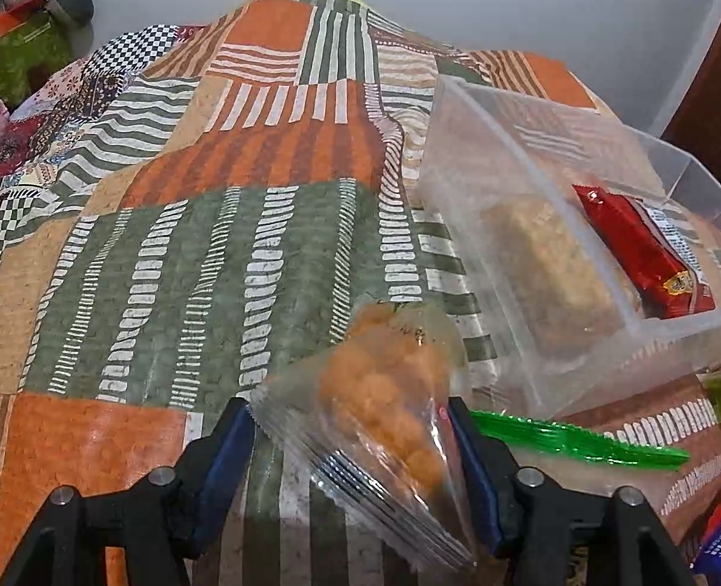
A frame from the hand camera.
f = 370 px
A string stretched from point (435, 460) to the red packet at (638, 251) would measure 7.7 inches.
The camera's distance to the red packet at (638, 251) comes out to 7.1 inches.
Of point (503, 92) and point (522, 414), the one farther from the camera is point (503, 92).
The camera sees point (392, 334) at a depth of 4.0 inches.
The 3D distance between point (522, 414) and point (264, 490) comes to 3.8 inches.
